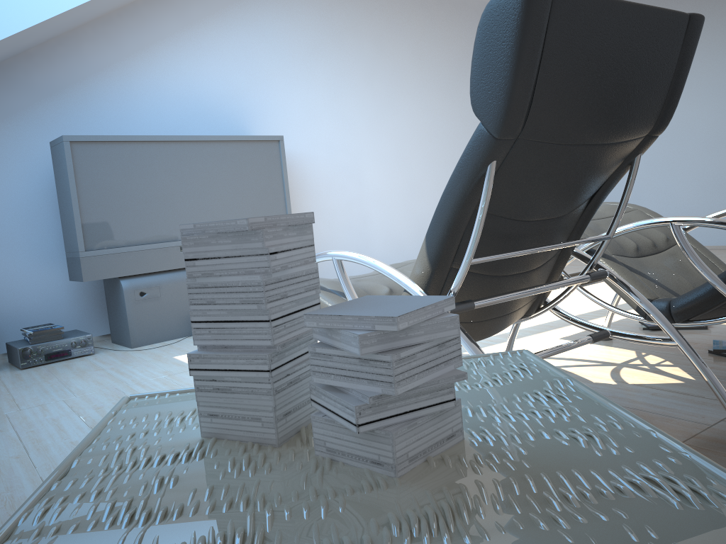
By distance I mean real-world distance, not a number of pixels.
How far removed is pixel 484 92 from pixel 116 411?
3.41 feet

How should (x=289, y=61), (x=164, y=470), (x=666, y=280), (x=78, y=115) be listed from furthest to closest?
1. (x=289, y=61)
2. (x=78, y=115)
3. (x=666, y=280)
4. (x=164, y=470)

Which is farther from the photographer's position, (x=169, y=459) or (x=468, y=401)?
(x=468, y=401)

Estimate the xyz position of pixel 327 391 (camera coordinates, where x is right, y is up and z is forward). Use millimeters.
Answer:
(-41, -140, 735)

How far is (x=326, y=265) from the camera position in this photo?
585 centimetres

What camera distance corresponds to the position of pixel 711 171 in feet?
21.8

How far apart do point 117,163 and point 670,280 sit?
11.4ft

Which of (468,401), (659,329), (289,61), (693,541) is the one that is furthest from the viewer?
(289,61)

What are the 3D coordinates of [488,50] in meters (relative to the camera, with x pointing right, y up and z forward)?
(0.29, 0.51, 1.44)

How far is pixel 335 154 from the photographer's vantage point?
588 centimetres

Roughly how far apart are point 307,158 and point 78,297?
7.46ft

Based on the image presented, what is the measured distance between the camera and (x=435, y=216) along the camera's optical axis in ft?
5.56

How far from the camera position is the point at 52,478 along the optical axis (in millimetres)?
759

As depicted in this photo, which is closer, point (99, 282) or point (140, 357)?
point (140, 357)

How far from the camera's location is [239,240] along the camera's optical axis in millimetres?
798

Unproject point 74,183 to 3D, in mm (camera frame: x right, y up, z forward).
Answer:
(-1869, 571, 4067)

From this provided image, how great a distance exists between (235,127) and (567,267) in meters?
3.55

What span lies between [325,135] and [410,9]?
1705mm

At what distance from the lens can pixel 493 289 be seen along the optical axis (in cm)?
191

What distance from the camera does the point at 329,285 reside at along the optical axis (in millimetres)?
2351

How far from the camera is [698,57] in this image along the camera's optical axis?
660cm

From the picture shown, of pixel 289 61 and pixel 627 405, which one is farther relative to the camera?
pixel 289 61

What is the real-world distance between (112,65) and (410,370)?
476 centimetres
